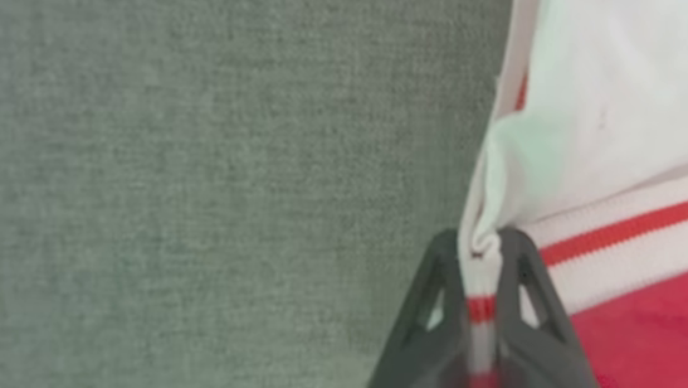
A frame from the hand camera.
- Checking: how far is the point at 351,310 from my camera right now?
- about 0.14 meters
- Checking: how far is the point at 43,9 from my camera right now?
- about 0.11 meters
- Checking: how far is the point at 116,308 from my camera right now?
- about 0.14 meters
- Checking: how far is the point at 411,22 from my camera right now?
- about 0.11 meters
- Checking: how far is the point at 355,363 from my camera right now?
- about 0.14 meters
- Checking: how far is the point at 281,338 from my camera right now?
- about 0.14 meters
